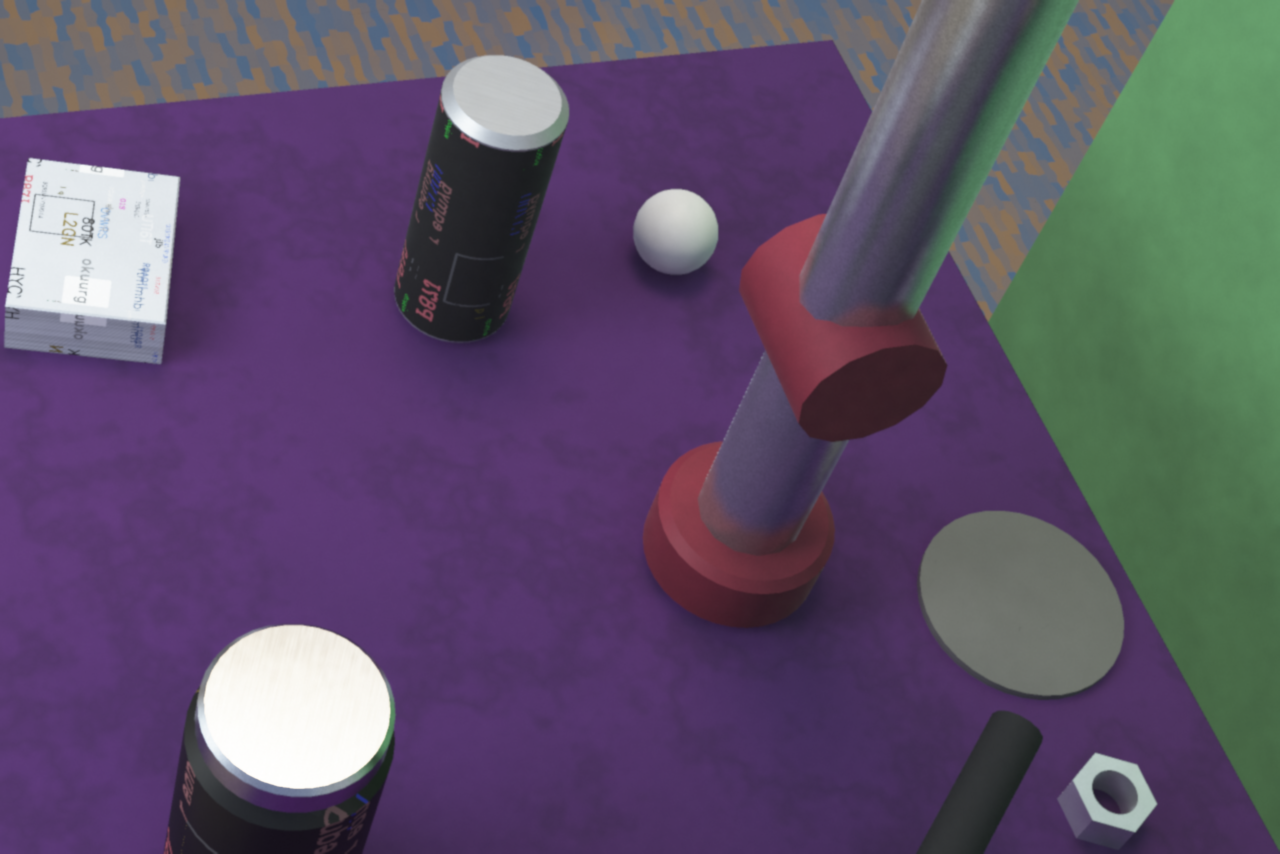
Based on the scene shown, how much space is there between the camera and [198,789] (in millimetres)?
702

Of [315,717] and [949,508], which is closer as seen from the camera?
[315,717]

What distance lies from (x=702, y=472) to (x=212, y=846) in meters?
0.296

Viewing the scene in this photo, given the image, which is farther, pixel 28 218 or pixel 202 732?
pixel 28 218

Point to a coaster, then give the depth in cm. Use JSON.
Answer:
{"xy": [1020, 605], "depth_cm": 97.3}

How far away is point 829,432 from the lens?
82.9cm

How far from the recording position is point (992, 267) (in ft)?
6.800

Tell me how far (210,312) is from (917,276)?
0.342m

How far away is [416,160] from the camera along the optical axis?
1.049 metres

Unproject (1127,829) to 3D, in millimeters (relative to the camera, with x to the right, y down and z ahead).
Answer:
(199, 164, 901)

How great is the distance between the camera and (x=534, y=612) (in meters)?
0.914

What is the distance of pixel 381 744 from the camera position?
2.295 ft

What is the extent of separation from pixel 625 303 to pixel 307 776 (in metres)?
0.391

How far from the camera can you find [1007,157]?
2169 millimetres

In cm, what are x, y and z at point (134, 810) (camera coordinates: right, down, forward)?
(-18.8, 14.2, 82.0)

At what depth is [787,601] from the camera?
3.028ft

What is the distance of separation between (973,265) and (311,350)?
1198 millimetres

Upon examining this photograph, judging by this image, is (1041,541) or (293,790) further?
(1041,541)

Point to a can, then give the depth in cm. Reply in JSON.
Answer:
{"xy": [479, 196], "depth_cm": 90.8}
